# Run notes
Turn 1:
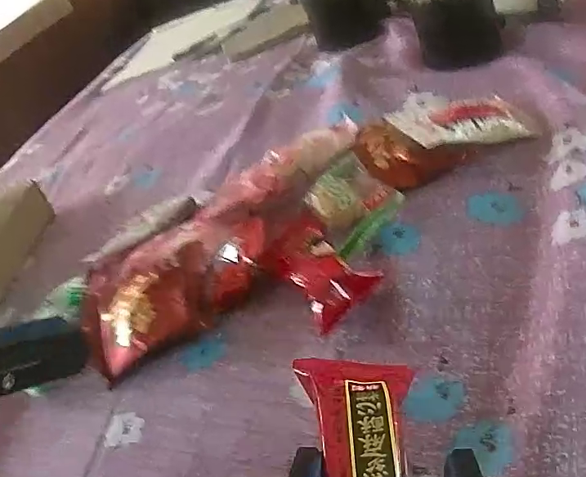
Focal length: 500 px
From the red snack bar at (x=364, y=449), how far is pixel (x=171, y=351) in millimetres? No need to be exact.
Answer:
130 millimetres.
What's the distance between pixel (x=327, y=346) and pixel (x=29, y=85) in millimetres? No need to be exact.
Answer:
1574 millimetres.
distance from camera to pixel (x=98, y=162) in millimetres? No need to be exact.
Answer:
424 millimetres.
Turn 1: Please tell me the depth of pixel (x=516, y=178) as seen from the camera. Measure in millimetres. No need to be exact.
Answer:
217 millimetres.
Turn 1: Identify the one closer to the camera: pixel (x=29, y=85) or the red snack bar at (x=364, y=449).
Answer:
The red snack bar at (x=364, y=449).
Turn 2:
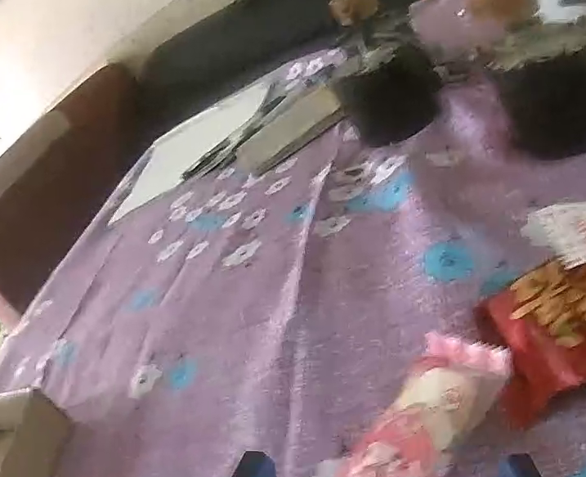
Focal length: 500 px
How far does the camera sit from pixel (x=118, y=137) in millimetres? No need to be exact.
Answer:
1681 millimetres.
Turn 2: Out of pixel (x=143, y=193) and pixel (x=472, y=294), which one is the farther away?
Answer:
Pixel (x=143, y=193).
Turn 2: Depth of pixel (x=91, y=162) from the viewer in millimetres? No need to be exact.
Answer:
1576 millimetres.
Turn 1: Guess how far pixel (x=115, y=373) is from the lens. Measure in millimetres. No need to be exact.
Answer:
211 millimetres.
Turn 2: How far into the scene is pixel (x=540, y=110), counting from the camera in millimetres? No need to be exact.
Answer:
210 millimetres.
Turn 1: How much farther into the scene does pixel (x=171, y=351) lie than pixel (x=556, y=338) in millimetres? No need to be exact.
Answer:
70 millimetres.
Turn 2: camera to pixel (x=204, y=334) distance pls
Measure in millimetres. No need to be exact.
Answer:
268 millimetres.
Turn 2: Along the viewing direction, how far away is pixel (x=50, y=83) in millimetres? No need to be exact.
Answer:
2011 millimetres.
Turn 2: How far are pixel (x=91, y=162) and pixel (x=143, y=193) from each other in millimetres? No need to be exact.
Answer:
1150 millimetres.
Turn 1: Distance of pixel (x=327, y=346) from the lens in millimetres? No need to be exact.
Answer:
187 millimetres.
